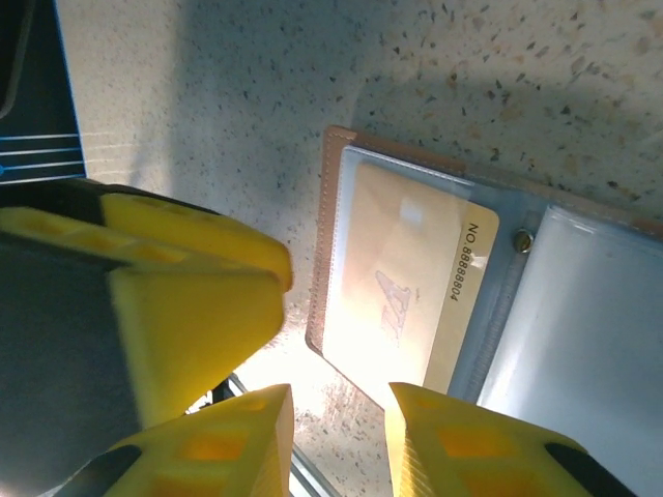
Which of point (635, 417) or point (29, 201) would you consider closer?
point (635, 417)

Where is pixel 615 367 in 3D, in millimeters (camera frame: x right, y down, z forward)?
(65, 26, 92)

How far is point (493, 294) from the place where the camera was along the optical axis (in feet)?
0.366

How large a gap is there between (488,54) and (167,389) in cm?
11.2

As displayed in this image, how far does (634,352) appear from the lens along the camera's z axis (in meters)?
0.089

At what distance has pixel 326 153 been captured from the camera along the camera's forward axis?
0.160 meters

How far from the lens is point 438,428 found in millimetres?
69

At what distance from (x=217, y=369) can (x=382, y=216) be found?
73 mm

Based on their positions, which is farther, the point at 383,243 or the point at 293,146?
the point at 293,146

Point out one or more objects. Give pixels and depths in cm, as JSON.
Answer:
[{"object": "holder", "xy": [332, 238], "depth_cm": 16.1}, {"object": "tan card", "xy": [404, 281], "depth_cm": 13.4}]

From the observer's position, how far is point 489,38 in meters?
0.105

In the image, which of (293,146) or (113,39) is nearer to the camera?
(293,146)

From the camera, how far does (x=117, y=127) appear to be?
365mm

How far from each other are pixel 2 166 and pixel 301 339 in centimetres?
52.1

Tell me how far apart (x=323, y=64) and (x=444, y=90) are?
2.17 inches

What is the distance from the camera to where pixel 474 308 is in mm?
117

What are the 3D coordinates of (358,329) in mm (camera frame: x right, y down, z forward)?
(10, 30, 159)

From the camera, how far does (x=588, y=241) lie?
0.305 ft
